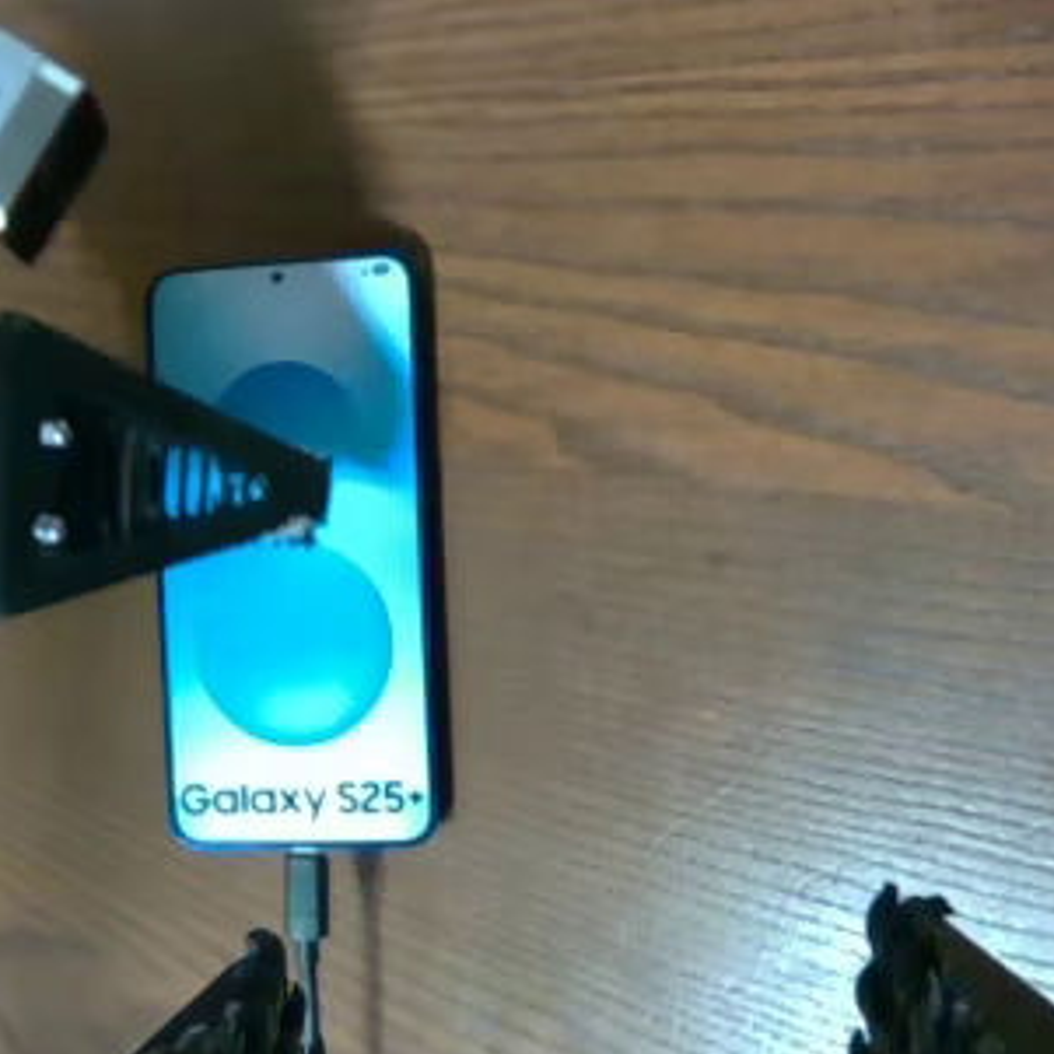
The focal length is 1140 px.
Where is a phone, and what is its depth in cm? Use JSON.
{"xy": [302, 628], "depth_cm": 30.5}
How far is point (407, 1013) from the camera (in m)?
0.319
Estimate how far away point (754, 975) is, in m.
0.258
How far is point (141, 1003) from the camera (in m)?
0.386
